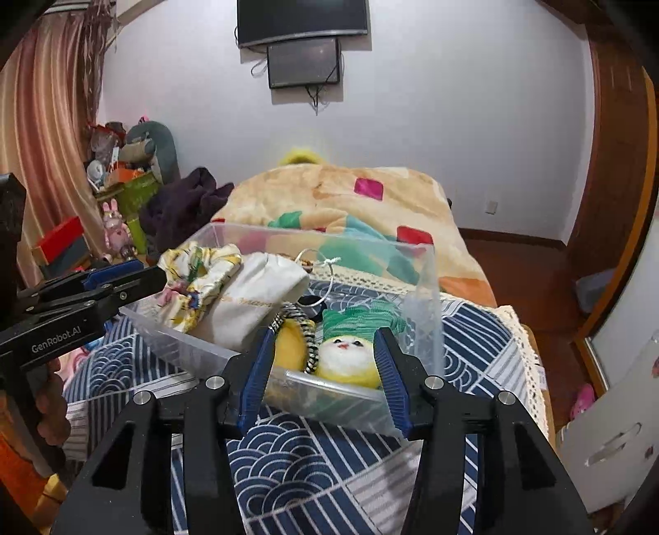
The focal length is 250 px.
Question: depth check: the spot at pixel (197, 327) vs the spot at pixel (386, 84), which is farther
Answer: The spot at pixel (386, 84).

Question: Between the spot at pixel (427, 129) and the spot at pixel (284, 424), which is further from where the shot was taken?
Answer: That would be the spot at pixel (427, 129).

Question: what depth is the spot at pixel (309, 206) at
Answer in centimetres.
Answer: Roughly 62.8 cm from the viewpoint.

